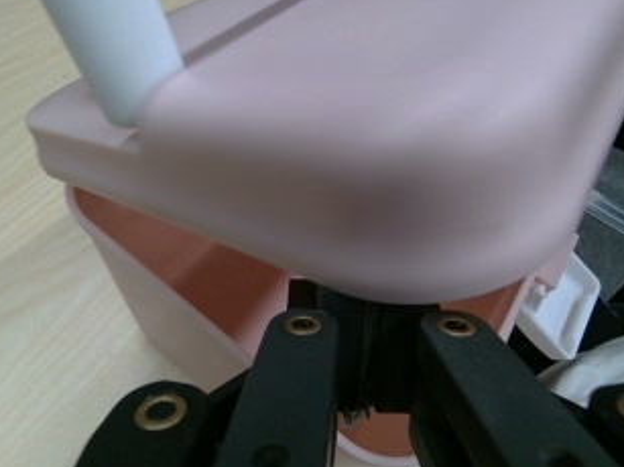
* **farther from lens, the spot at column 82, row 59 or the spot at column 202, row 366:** the spot at column 202, row 366
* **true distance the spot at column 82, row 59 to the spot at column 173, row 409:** 68 mm
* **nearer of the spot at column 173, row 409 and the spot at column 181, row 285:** the spot at column 173, row 409
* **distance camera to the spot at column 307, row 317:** 77 mm
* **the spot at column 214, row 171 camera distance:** 78 mm
